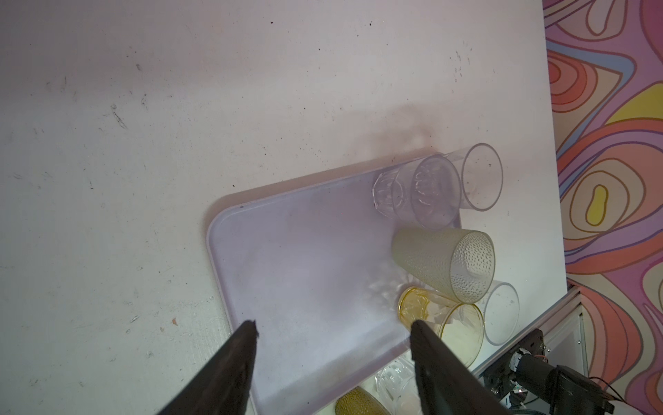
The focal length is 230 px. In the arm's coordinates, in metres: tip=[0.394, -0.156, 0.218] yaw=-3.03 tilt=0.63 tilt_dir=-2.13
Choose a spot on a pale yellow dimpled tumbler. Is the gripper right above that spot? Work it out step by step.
Pale yellow dimpled tumbler: at (444, 262)
Spot straight below the gripper: (262, 252)
Gap right in the image ≈ 0.185 m
Gap up in the image ≈ -0.009 m
Image right, in the arm's axes = (cos(yaw), sin(yaw)) = (cos(-3.03), sin(-3.03)) = (-0.994, -0.111)
Image up, in the arm's axes = (-sin(yaw), cos(yaw)) = (0.111, -0.994)
Move = gap right · image right + gap up · image up = 0.185 · (-0.994, -0.111) + (-0.009) · (0.111, -0.994) = (-0.185, -0.012) m
Target = tip + move = (0.394, -0.156) + (-0.185, -0.012) = (0.209, -0.168) m
Distance to move = √((-0.185)² + (-0.012)²) = 0.185 m
Lined up (within 0.02 m)? 0.185 ≥ 0.02, so no
